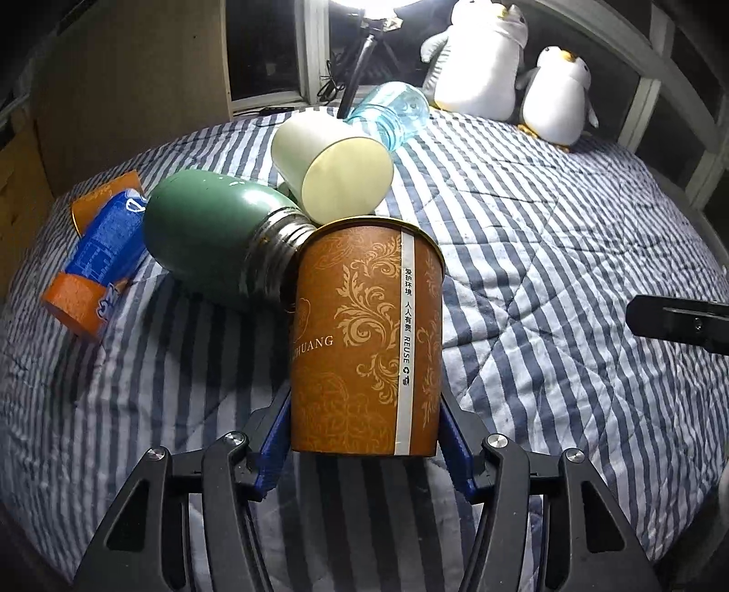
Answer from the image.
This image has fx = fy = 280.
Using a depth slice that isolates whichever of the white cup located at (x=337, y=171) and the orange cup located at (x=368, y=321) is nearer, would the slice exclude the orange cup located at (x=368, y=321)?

No.

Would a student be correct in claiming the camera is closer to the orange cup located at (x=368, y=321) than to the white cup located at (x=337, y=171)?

Yes.

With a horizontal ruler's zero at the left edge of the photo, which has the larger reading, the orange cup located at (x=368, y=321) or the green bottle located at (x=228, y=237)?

The orange cup.

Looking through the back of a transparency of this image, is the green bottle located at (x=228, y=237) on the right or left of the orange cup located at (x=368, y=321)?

Right.

